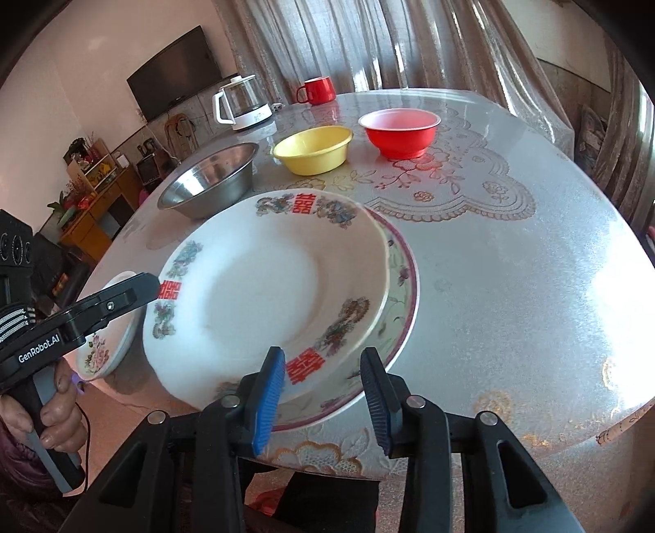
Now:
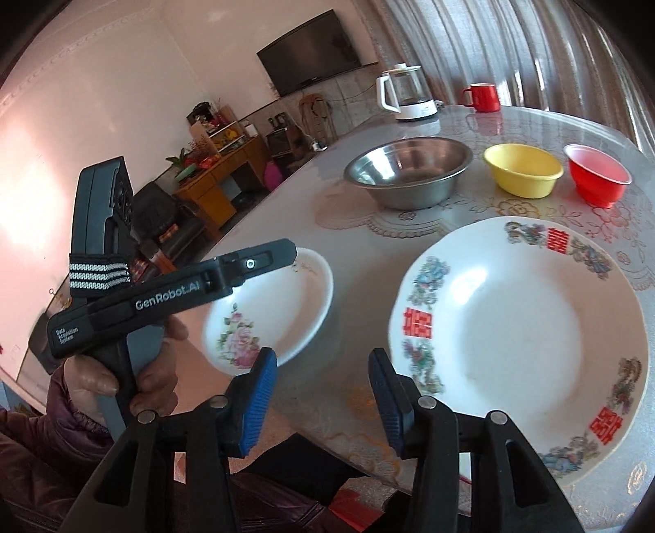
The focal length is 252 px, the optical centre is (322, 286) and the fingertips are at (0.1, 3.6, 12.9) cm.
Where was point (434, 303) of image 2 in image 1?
[185, 274]
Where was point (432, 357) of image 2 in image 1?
[173, 312]
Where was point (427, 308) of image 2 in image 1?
[178, 279]
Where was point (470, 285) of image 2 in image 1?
[221, 257]
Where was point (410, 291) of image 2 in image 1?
[169, 268]
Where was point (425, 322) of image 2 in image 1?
[174, 288]
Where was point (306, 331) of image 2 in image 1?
[122, 336]
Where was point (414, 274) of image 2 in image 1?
[175, 256]
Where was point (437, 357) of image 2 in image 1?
[176, 312]
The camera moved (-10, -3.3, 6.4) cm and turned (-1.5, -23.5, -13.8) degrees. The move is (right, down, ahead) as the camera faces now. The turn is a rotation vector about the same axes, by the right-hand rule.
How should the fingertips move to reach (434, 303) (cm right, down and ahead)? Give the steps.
In image 1: (185, 274)
Lens distortion: too large to triangulate
Depth ≈ 16.0 cm
Right of the camera ≈ 7.7 cm
Down from the camera ≈ 1.2 cm
Offset = (right, down, depth) − fingertips = (7.7, 1.2, 16.0) − (0.1, 3.6, 12.9) = (7.6, -2.4, 3.1) cm
Between the fingers? no
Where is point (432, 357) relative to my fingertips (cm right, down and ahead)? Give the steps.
In image 1: (173, 312)
Lens distortion: too large to triangulate
Depth ≈ 13.8 cm
Right of the camera ≈ 6.7 cm
Down from the camera ≈ 4.3 cm
Offset = (right, down, depth) − fingertips = (6.7, 4.3, 13.8) − (0.1, 3.6, 12.9) = (6.6, 0.7, 0.9) cm
Between the fingers? no
